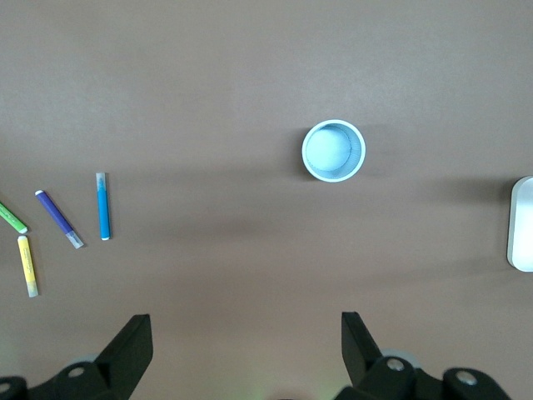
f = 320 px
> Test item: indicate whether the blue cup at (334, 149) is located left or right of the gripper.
right
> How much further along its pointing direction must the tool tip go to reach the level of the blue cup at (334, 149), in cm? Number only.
40.3
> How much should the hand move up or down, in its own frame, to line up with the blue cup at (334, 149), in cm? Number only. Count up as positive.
10.3
